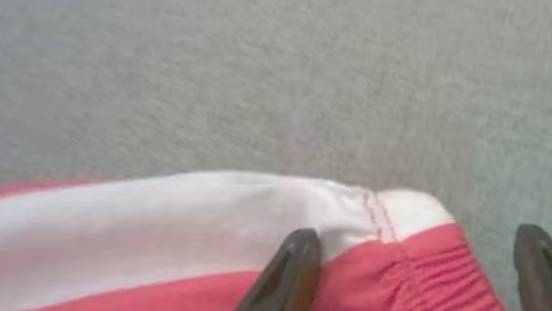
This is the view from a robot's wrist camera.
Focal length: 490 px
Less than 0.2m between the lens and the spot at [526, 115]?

Yes.

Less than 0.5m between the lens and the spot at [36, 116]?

Yes.

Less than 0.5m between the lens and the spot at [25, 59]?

Yes.

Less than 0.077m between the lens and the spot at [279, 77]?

No.

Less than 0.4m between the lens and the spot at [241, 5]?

Yes.

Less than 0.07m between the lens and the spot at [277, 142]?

No.

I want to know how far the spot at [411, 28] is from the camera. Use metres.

0.172

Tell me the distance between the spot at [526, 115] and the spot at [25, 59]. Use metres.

0.193

